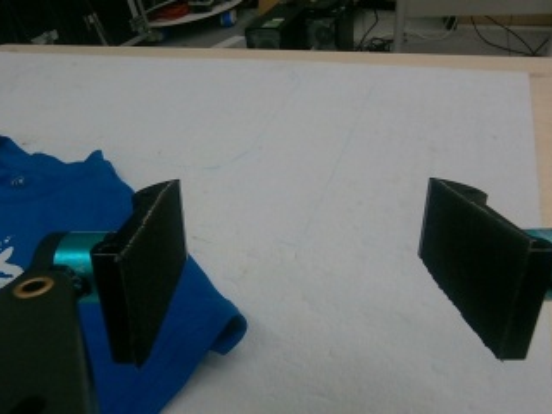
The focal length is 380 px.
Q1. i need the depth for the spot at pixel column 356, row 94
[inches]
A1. Estimated at 13.4 inches.

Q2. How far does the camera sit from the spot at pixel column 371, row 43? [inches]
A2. Maybe 74.6 inches.

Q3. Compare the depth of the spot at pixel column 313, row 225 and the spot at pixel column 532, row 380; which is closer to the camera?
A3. I'd say the spot at pixel column 532, row 380.

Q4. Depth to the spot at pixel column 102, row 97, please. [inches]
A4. Maybe 16.3 inches.

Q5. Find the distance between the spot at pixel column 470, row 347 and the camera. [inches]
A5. Somewhere near 6.4 inches.

